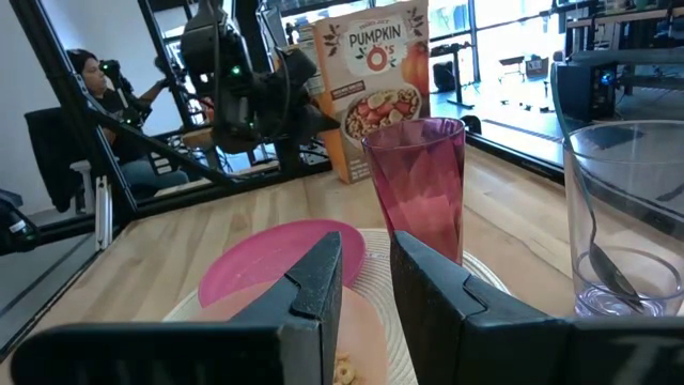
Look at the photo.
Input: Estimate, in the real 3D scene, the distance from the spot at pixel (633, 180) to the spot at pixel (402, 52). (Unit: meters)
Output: 0.523
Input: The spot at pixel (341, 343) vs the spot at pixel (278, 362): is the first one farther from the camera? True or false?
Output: True
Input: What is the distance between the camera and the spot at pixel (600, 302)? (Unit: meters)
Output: 0.266
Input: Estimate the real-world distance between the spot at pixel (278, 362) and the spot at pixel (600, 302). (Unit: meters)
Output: 0.320
